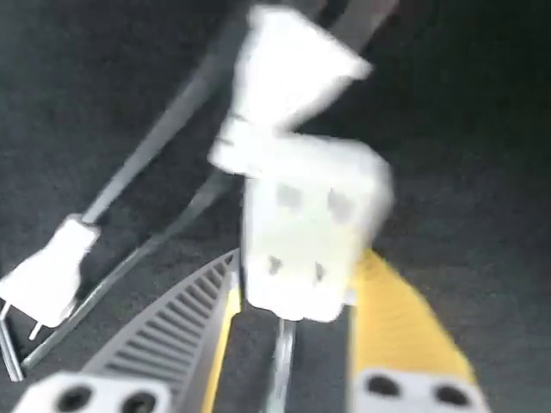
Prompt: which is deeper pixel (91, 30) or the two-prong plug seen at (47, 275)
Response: two-prong plug seen at (47, 275)

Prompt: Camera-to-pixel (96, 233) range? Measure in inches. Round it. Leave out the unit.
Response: 6

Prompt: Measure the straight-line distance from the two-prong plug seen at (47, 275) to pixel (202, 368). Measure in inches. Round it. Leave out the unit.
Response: 4

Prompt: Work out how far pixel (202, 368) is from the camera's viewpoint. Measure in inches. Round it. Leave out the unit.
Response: 3

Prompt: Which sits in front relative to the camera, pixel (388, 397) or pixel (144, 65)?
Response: pixel (388, 397)

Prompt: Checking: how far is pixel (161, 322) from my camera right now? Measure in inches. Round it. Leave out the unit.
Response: 4

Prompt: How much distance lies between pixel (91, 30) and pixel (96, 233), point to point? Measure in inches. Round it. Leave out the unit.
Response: 3

